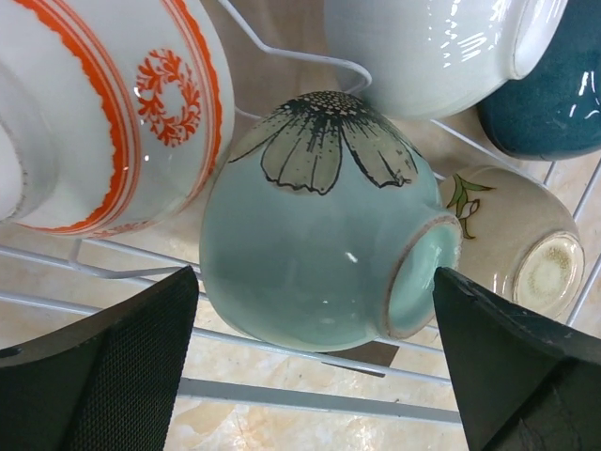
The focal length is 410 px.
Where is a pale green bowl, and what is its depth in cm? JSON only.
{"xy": [325, 244], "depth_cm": 12.8}
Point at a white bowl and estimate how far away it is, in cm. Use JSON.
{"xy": [437, 52], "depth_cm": 15.1}
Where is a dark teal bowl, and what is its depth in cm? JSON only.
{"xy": [587, 85], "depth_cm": 21.2}
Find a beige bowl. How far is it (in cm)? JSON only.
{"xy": [522, 244], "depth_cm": 22.3}
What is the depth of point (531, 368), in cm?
8.3
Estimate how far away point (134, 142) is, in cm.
11.5
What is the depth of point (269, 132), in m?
0.144
